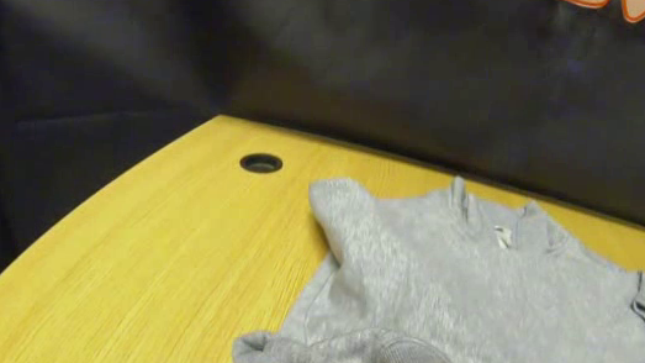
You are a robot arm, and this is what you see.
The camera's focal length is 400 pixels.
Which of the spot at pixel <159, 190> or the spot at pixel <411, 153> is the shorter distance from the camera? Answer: The spot at pixel <159, 190>.
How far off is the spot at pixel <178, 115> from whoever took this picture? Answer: Approximately 578 mm.
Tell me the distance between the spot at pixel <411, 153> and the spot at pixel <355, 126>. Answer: Approximately 88 mm.
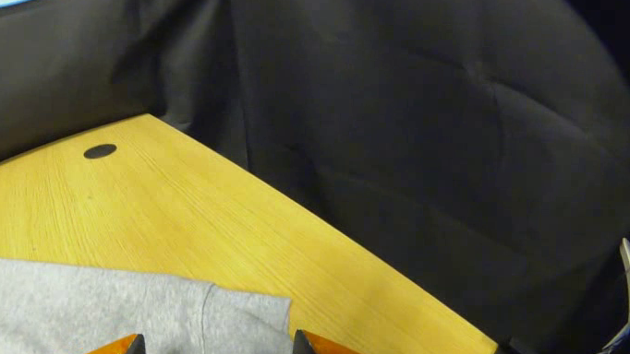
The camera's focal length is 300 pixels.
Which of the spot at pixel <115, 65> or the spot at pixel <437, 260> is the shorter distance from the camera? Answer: The spot at pixel <115, 65>.
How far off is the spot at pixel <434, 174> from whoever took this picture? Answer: Approximately 533 mm.
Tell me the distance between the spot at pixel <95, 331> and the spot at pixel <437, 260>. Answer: Approximately 617 mm.
